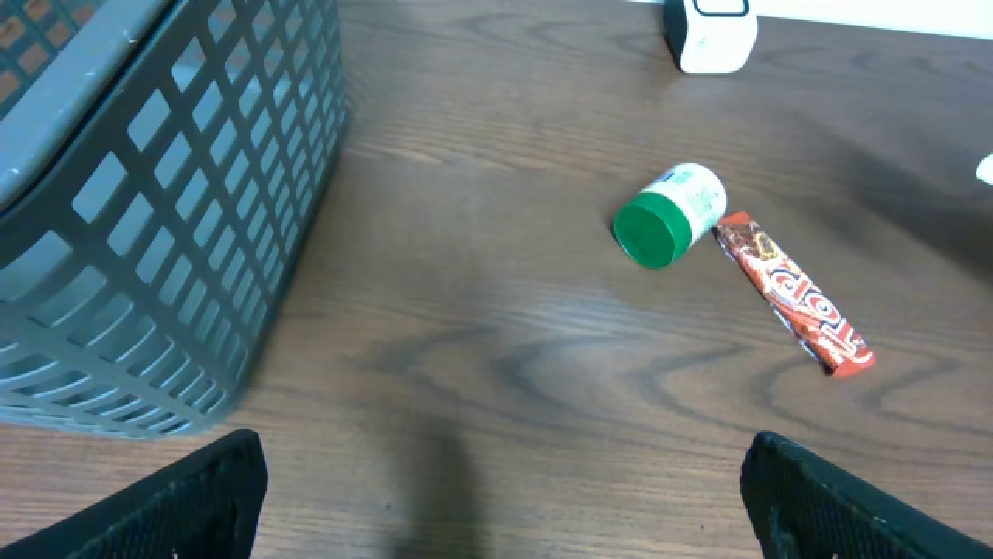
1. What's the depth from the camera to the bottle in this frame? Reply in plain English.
Measured from the camera, the bottle is 42.0cm away.
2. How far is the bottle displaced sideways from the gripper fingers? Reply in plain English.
The arm's lateral step to align the jaws with the bottle is 14.8cm to the right.
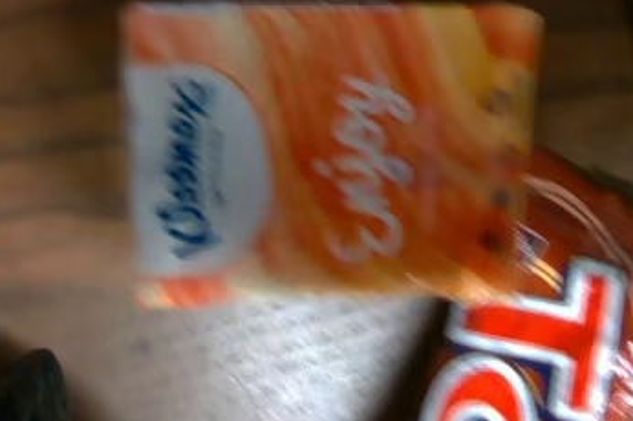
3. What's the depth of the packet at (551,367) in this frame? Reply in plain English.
Measured from the camera, the packet at (551,367) is 11.8cm away.
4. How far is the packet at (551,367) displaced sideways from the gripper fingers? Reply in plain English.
The arm's lateral step to align the jaws with the packet at (551,367) is 4.0cm to the right.
